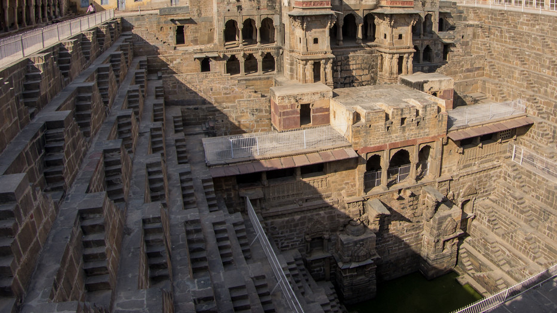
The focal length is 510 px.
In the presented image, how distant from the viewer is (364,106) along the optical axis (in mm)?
18128

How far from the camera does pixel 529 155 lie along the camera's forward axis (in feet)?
63.7

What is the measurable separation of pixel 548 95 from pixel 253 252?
1439cm

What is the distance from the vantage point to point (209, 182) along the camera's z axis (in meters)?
16.3

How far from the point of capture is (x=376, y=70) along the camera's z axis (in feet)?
77.7

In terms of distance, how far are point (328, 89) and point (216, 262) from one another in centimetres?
916

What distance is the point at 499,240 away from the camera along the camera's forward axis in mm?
19008

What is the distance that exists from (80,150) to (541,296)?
1121 cm

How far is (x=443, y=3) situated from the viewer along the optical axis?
27203 millimetres

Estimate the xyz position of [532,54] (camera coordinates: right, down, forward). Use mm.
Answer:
(11854, -4767, 22171)

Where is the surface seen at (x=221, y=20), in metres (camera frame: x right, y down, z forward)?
(-2.45, -6.09, 23.00)

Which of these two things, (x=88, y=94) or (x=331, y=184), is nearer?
(x=88, y=94)

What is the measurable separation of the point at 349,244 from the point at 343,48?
10059mm

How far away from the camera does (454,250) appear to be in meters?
19.4

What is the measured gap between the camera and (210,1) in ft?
78.6

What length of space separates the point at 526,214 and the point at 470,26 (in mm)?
11531

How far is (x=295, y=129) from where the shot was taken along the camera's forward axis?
62.2ft

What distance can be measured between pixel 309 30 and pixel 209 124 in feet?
18.9

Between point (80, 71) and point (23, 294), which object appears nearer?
point (23, 294)

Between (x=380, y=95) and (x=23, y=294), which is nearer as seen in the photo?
(x=23, y=294)

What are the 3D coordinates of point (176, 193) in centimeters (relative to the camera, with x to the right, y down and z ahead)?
(-279, 101, 1483)

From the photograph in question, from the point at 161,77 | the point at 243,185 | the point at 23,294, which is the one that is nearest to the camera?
the point at 23,294

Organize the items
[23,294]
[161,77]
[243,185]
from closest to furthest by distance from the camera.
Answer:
[23,294] → [243,185] → [161,77]
